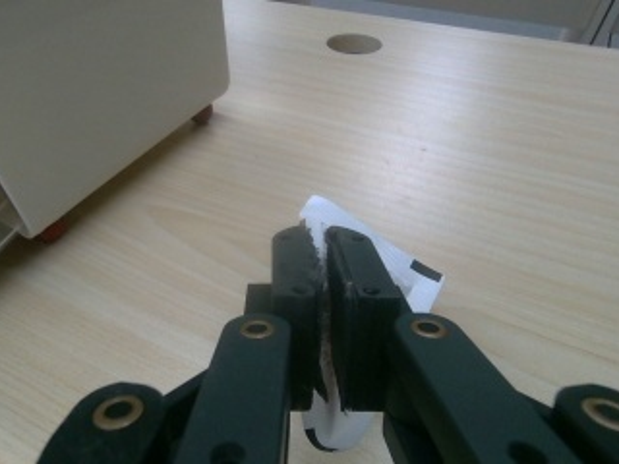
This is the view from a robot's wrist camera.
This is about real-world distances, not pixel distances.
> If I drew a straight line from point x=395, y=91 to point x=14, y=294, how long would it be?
Roughly 10.7 inches.
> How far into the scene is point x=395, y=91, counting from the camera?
Roughly 12.4 inches.
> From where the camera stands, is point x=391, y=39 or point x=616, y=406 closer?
Point x=616, y=406.
